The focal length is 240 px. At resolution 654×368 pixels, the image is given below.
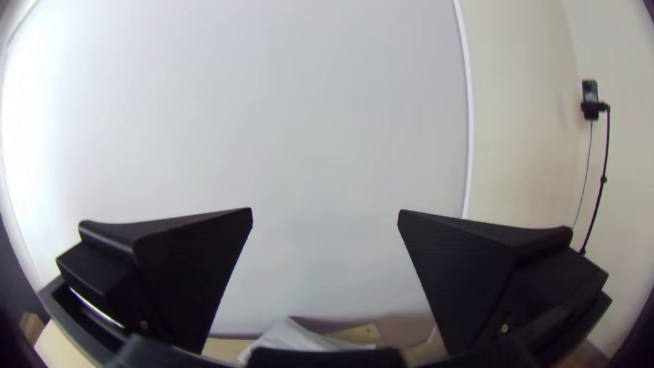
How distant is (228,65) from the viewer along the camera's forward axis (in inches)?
14.71

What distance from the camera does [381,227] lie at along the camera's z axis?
0.479 meters

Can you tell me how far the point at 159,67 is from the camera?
0.347 meters

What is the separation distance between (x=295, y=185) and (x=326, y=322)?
0.396 m

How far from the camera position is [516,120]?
513 millimetres

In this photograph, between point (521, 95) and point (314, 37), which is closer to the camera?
point (314, 37)

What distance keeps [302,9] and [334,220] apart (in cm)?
41.8

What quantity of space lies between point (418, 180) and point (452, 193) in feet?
0.378

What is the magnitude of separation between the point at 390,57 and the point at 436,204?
342 millimetres

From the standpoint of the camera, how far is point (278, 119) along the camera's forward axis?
1.330ft

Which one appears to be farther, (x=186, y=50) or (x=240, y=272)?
(x=240, y=272)

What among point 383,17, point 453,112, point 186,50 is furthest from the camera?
point 453,112

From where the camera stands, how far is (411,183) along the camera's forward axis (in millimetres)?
473

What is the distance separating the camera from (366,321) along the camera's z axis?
52.9cm

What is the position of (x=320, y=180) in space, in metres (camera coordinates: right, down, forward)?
(-0.010, 0.047, 0.437)

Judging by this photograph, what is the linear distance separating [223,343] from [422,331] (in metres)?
0.644

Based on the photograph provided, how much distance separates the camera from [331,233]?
0.460 metres

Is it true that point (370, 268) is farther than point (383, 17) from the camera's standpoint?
Yes

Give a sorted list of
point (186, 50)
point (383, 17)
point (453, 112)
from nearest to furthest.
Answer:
point (186, 50)
point (383, 17)
point (453, 112)

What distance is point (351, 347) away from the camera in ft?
1.341

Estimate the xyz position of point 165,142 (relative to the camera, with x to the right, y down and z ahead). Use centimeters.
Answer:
(-30.7, -2.6, 37.2)

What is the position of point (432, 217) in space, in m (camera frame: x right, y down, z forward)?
(0.039, 0.023, 0.078)

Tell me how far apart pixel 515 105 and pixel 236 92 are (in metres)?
0.719
